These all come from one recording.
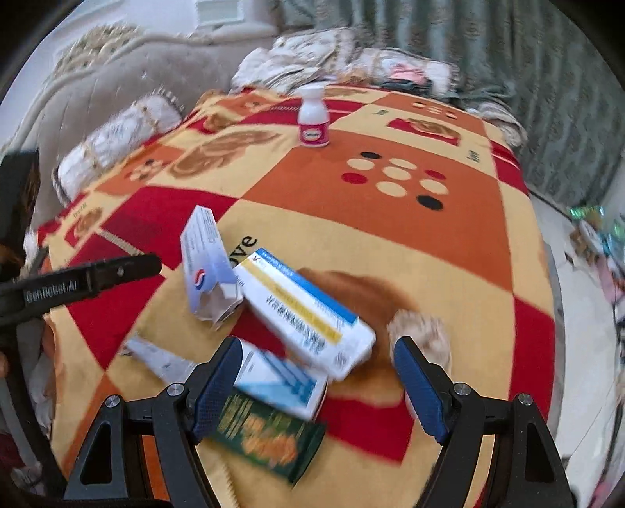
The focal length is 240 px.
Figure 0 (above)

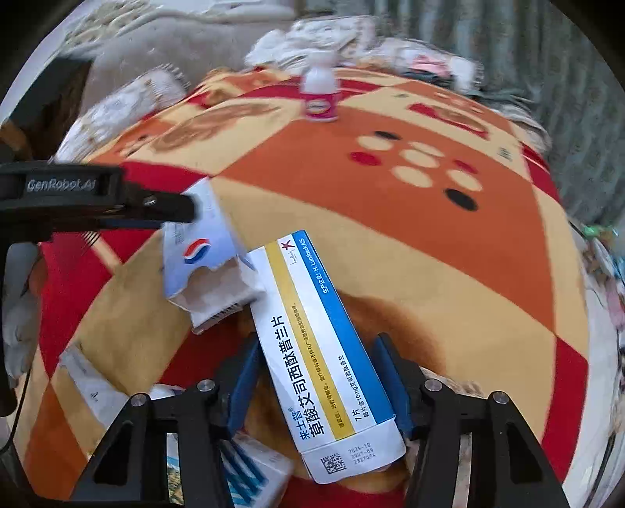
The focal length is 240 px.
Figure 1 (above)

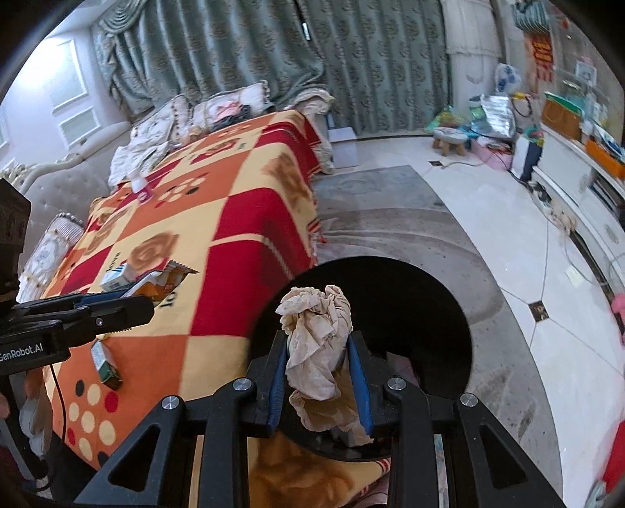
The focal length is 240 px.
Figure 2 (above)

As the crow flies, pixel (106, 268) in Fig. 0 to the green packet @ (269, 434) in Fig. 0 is 0.140 meters.
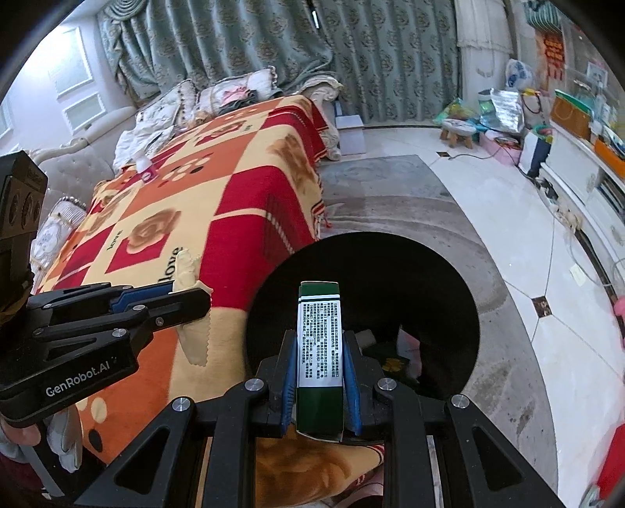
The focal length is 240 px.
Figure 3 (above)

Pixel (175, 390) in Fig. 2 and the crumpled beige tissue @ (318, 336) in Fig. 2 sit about 0.170 meters from each other.
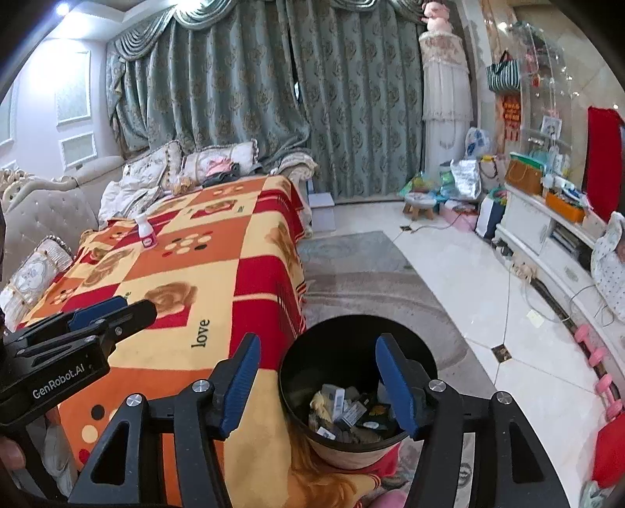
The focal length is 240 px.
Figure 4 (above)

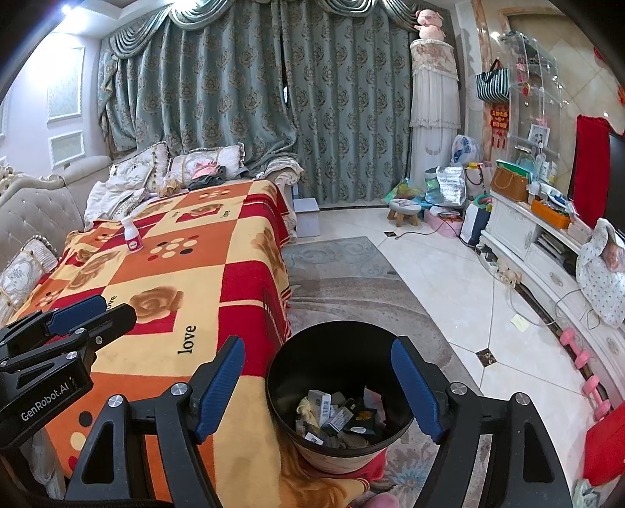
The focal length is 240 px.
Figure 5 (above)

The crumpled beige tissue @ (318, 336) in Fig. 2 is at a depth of 0.102 meters.
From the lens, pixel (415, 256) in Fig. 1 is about 0.153 meters away.
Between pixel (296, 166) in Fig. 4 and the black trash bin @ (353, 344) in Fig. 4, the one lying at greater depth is pixel (296, 166) in Fig. 4.
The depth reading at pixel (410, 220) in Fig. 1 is 0.171 meters.
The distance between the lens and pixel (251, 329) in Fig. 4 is 0.329 meters.
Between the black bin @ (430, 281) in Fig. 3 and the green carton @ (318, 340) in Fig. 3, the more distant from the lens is the black bin.
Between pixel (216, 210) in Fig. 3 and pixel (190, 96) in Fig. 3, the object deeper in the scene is pixel (190, 96) in Fig. 3.
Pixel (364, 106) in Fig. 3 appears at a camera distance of 1.631 meters.
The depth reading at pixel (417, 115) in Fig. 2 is 1.669 meters.
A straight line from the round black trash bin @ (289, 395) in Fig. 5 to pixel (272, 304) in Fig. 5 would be 0.163 meters long.
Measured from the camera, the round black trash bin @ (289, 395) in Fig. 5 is 0.357 meters away.
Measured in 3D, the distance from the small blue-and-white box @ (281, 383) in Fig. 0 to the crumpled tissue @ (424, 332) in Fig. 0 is 0.093 meters.
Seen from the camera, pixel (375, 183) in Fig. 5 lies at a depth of 2.233 meters.
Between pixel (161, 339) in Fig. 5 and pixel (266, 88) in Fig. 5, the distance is 2.040 meters.
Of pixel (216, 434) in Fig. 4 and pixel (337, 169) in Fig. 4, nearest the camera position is pixel (216, 434) in Fig. 4.
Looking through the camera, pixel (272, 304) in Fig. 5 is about 0.431 meters away.
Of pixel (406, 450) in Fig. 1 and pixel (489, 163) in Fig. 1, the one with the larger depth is pixel (489, 163) in Fig. 1.
